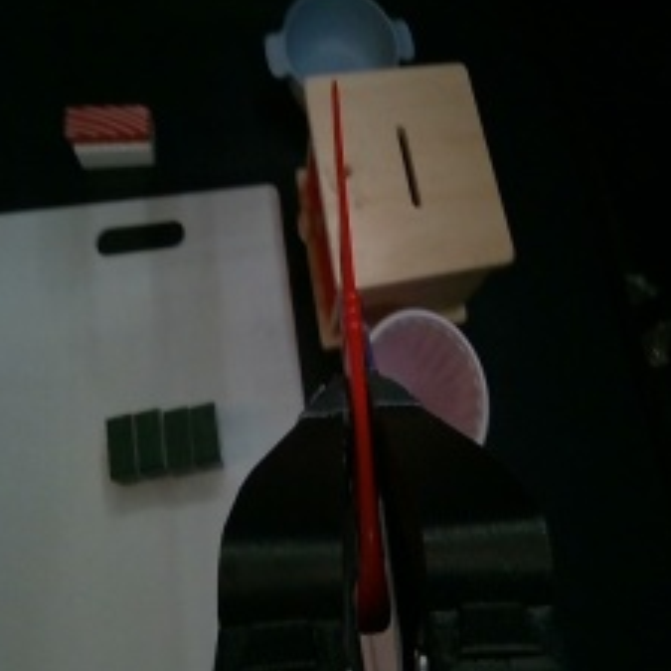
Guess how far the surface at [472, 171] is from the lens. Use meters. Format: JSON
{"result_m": 0.396}
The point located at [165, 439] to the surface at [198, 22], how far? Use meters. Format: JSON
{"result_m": 0.352}
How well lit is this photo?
Dim, with dark surroundings
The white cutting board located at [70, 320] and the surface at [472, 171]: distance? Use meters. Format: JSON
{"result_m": 0.368}
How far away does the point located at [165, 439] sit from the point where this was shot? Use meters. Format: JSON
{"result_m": 0.375}
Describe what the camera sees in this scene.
A black gripper holds a long, thin red object pointing away from the camera, above a dark surface. Around it are a wooden box with a slot in its top, a light blue bowl with handles, and a round pinkish container. On the left are a white board with a handle hole and dark green blocks on it, and a red and white striped block lies just beyond the board.
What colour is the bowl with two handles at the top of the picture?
Light blue
